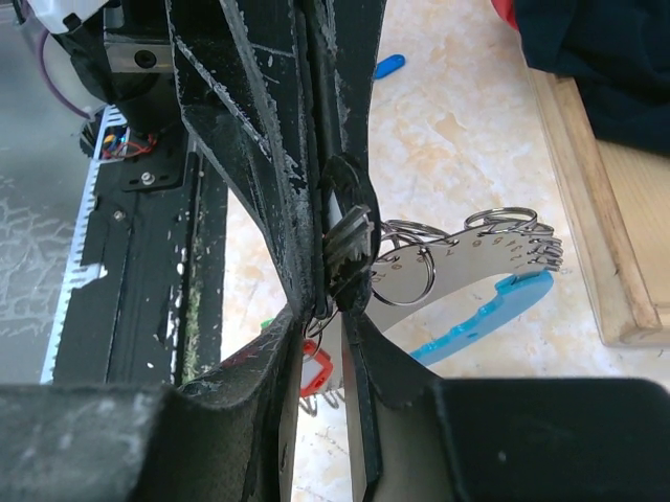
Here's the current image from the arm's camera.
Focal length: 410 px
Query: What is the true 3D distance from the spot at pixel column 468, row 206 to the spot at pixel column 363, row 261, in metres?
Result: Best guess: 0.334 m.
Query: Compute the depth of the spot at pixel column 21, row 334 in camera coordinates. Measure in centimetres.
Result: It's roughly 39.1 cm from the lens.
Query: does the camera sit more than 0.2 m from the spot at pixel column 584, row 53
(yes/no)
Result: yes
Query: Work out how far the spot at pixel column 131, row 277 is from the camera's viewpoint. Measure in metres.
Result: That's 0.404 m.
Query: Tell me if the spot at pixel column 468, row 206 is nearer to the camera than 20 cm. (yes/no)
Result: no
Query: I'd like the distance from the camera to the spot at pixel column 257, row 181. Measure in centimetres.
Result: Looks like 10.7 cm.
